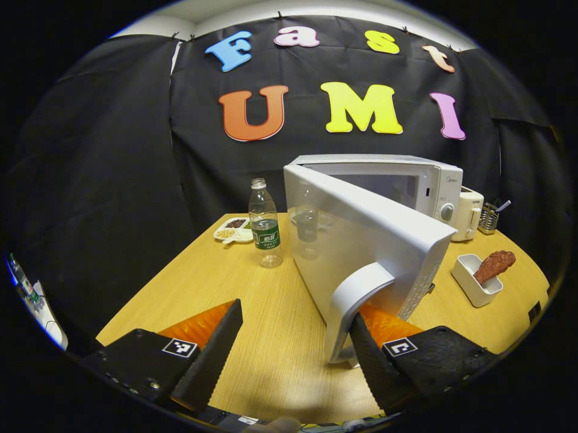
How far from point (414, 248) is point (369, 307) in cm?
6.2

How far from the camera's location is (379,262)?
121 millimetres

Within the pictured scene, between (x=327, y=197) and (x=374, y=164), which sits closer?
(x=327, y=197)

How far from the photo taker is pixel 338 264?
0.620 ft

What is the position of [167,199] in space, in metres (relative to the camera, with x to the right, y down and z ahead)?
(-0.521, -0.082, 0.701)

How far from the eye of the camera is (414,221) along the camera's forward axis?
0.103 meters

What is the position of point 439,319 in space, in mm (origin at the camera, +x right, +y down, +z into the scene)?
(246, 191, 196)

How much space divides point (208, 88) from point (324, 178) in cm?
82.9

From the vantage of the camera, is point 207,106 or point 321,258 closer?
point 321,258

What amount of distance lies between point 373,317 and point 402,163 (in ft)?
1.141

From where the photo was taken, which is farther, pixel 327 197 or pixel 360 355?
pixel 327 197

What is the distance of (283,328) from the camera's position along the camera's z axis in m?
0.249

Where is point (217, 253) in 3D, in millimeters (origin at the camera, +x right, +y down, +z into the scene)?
(-193, 112, 480)

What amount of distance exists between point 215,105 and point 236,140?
0.737ft

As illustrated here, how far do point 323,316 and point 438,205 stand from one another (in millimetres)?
344

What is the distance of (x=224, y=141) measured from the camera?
2.353ft

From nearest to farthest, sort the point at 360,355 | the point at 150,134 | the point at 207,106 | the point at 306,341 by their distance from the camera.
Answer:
1. the point at 360,355
2. the point at 306,341
3. the point at 150,134
4. the point at 207,106

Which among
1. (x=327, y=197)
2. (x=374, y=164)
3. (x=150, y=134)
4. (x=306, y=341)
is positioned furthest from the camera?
(x=150, y=134)

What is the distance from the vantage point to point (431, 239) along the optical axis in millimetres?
82

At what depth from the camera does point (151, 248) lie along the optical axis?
2.138ft

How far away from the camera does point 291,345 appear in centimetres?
21.5

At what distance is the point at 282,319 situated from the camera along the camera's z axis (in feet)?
0.876

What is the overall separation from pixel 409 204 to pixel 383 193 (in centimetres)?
9.0
